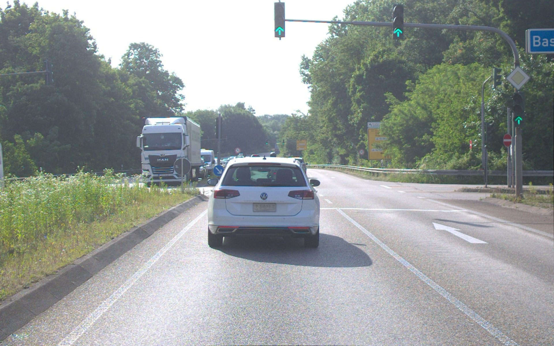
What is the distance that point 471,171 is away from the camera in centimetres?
5816

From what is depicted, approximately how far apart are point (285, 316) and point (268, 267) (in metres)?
4.10

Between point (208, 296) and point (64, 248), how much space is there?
4060 mm

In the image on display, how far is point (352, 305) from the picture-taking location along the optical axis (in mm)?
10063

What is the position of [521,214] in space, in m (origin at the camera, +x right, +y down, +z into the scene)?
(6.50, 1.19, 26.08)

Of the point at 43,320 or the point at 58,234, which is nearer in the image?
the point at 43,320

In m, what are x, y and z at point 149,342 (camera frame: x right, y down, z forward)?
(-1.03, 1.41, 8.14)

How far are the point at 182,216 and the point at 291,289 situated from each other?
12.1 m

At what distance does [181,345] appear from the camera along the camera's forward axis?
7893mm

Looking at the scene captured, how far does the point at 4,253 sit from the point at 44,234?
305 centimetres

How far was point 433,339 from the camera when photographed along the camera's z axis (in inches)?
327

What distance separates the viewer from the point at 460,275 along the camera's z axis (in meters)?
12.7

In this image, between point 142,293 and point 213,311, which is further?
point 142,293

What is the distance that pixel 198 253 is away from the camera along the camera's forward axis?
1502 centimetres

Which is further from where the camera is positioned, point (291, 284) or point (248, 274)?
point (248, 274)

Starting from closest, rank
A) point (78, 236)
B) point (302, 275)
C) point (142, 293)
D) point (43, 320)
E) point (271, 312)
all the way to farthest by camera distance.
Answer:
point (43, 320) < point (271, 312) < point (142, 293) < point (302, 275) < point (78, 236)

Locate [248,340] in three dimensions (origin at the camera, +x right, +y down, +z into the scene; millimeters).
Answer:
(-225, 1402, 8180)

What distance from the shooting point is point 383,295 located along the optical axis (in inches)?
429

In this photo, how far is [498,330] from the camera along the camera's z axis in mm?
8745

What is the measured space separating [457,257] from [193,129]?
4131cm

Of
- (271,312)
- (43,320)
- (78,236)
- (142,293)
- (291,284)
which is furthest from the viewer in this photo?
(78,236)

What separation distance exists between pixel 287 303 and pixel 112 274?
2943 mm

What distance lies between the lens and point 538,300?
10.6 m
